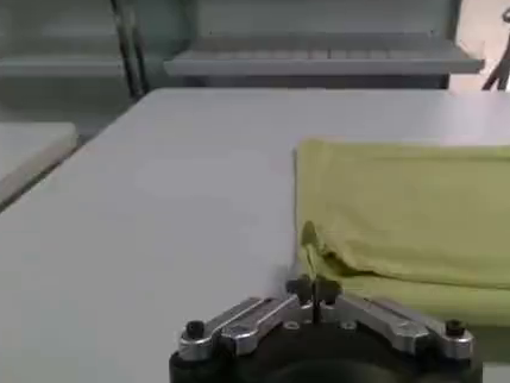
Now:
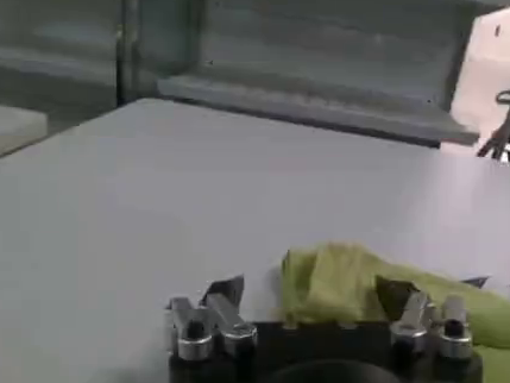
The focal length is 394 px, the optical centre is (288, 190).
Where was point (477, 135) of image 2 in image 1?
[484, 61]
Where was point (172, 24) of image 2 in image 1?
[166, 3]
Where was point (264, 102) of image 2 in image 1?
[268, 66]
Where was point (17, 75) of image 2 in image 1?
[33, 79]
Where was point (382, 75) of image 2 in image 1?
[381, 14]
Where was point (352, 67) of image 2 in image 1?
[350, 11]
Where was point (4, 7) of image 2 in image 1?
[6, 15]
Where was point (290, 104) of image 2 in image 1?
[293, 62]
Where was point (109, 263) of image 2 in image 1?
[159, 246]
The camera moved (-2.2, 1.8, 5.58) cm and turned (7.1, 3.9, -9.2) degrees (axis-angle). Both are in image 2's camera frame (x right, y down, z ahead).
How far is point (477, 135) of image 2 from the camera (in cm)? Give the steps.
Same point in image 1: (484, 61)
Lens distortion: small
Corrected for the turn = (484, 61) rotated by (-7.1, -3.9, 9.2) degrees = (460, 145)
Parallax in x = 460 - 477 = -17 px
Pixels from centre = 460 - 288 = 172 px
Depth = (focal length · move right - pixels from centre · move ahead) / parallax = (394 · (-2.2) - 172 · 5.58) / (-17) = (-866.8 - 959.76) / (-17) = -1826.56 / (-17) = 107.4 cm
